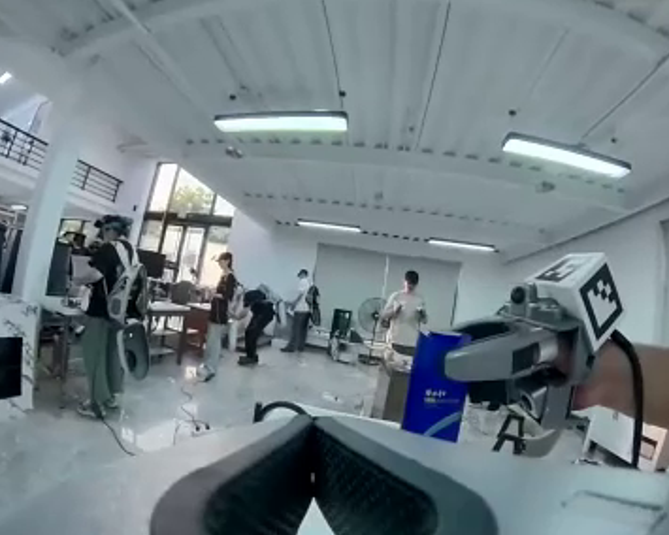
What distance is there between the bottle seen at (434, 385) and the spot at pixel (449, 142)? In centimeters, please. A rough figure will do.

301 cm

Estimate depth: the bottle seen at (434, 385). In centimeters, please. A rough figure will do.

23 cm

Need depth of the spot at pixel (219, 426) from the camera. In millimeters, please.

2067 mm

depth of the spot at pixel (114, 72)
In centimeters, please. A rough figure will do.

191 cm

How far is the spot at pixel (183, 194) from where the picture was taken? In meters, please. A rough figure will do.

4.66 m

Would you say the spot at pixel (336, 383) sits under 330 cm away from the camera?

no

